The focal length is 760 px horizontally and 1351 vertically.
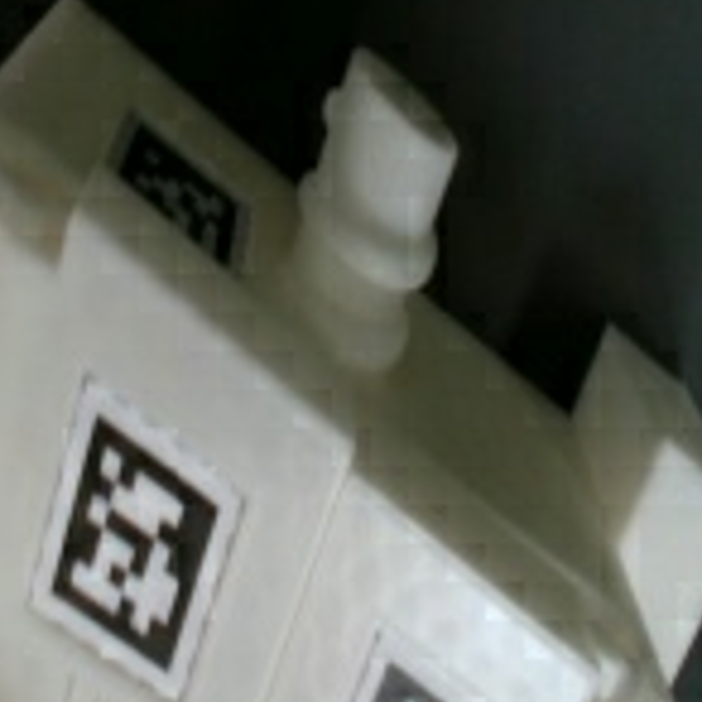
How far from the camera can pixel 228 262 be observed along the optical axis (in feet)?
0.411

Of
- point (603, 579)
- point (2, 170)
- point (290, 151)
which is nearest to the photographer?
point (2, 170)

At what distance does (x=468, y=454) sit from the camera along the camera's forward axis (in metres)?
0.135

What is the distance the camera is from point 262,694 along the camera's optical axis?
12.1cm

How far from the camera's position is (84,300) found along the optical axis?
10.3cm

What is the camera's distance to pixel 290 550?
0.114 m

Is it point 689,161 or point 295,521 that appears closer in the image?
point 295,521

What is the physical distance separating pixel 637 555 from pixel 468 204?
0.051 metres

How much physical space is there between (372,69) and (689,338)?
9.1cm

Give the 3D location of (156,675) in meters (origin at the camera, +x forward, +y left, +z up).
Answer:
(0.119, 0.031, -0.029)

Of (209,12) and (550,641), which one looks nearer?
(550,641)

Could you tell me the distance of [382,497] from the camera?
0.113m

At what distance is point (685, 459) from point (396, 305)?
2.37 inches

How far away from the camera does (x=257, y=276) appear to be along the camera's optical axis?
0.419ft

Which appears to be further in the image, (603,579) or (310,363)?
(603,579)

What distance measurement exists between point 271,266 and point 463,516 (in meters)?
0.040

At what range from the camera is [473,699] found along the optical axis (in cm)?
12.3

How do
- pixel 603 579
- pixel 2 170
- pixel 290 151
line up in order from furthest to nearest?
pixel 290 151
pixel 603 579
pixel 2 170

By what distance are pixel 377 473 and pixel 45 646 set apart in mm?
54

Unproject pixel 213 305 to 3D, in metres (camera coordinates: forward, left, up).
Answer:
(0.107, 0.020, 0.004)

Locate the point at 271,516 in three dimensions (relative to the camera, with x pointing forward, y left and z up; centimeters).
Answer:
(11.3, 1.2, -1.4)

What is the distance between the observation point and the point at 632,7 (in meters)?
0.156

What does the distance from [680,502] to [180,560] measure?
0.311ft
